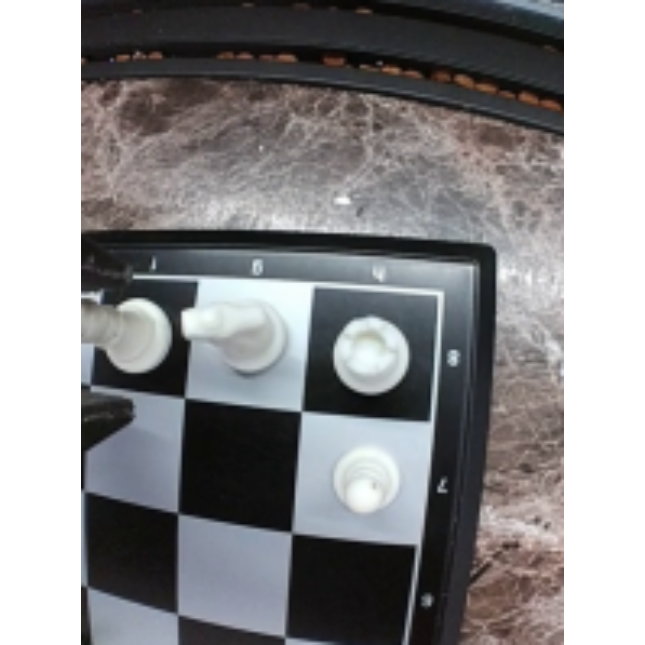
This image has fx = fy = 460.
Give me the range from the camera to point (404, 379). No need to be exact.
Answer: 110 millimetres
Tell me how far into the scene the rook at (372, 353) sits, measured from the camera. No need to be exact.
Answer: 104 millimetres
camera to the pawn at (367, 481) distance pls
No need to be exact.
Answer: 104 millimetres
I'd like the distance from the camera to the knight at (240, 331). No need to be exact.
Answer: 91 millimetres
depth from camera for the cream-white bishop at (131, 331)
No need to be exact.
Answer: 107 millimetres
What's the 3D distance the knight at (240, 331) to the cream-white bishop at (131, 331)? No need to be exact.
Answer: 35 millimetres
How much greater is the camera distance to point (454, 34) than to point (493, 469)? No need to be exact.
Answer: 23 millimetres
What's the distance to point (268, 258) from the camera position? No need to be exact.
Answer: 119 millimetres
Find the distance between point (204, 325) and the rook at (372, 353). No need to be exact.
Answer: 39 millimetres
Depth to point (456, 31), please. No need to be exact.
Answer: 142 millimetres
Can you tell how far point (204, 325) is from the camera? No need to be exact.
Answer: 86 millimetres
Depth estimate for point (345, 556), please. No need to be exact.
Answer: 105 millimetres
